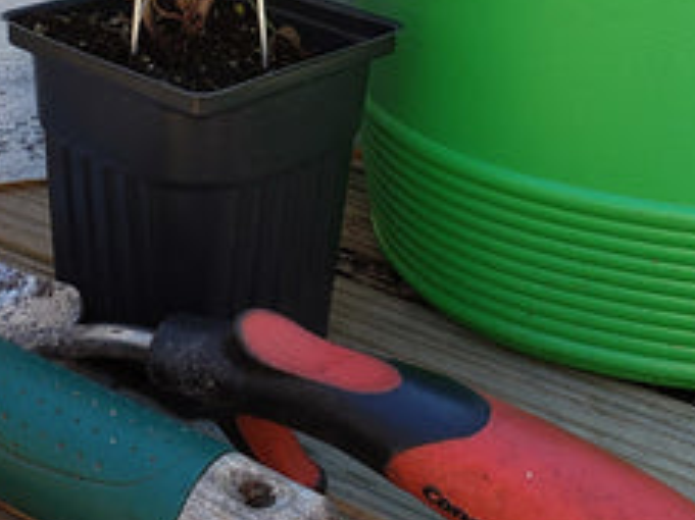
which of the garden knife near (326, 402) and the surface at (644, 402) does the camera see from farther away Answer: surface at (644, 402)
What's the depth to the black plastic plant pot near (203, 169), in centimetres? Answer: 63.6
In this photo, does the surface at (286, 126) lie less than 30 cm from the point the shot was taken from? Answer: no
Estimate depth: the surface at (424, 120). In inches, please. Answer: 27.4
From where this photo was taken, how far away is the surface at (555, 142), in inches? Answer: 26.3
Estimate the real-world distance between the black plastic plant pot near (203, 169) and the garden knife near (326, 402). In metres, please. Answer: 0.075
